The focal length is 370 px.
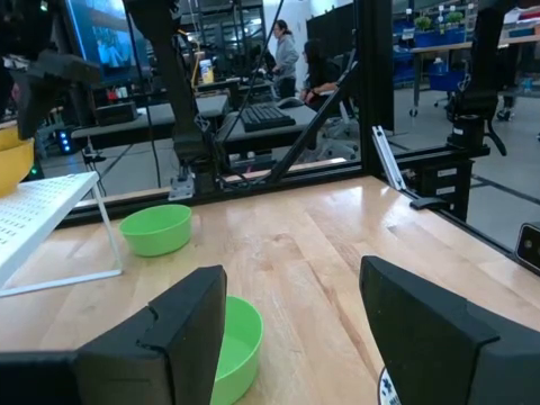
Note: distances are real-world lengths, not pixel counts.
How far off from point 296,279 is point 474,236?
0.860 ft

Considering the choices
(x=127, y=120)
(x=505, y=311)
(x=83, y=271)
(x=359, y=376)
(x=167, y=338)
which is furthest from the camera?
(x=127, y=120)

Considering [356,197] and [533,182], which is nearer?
[356,197]

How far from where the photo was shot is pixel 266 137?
1.126 metres

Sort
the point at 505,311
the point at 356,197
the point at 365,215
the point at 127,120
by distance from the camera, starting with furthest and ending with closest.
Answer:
the point at 127,120 > the point at 356,197 > the point at 365,215 > the point at 505,311

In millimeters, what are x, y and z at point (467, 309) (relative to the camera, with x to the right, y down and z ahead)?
(38, 21, 71)

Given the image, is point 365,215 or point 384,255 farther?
point 365,215

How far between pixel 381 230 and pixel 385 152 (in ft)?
0.809

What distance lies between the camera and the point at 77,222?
744 mm

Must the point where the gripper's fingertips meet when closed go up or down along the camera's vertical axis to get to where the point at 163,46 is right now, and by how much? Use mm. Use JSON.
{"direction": "up", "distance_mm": 285}

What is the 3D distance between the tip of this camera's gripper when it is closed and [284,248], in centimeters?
44.1

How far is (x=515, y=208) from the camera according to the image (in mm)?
2085

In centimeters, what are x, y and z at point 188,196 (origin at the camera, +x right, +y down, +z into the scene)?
(-17.4, -1.3, 76.6)

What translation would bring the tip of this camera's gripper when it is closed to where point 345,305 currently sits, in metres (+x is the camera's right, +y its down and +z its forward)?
(0.078, 0.094, 0.297)

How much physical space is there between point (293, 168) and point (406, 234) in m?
0.369

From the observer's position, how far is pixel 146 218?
0.638 m

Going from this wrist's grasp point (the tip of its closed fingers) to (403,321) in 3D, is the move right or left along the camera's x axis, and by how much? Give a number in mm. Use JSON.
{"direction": "right", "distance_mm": 24}

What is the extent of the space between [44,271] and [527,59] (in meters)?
4.655

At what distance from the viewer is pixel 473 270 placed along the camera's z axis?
0.442 metres

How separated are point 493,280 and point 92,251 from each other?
1.945ft

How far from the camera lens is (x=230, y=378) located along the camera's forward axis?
0.916 feet

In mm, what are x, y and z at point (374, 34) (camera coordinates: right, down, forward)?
(205, -333, 729)

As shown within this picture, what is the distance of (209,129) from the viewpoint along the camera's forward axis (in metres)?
0.746

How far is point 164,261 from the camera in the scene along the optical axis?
552mm

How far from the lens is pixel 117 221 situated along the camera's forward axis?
733mm

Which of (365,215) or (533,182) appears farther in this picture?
(533,182)

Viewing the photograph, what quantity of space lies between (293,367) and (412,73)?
4.663 meters
